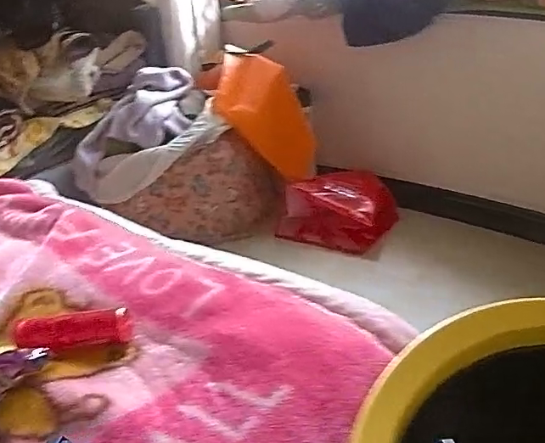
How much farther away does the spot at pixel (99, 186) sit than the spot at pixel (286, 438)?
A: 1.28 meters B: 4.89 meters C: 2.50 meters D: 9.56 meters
A
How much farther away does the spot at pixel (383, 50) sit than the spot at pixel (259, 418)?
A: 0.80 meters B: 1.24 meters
B
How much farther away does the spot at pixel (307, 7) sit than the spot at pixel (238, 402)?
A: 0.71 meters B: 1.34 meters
B
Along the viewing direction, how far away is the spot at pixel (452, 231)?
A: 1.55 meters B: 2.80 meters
A
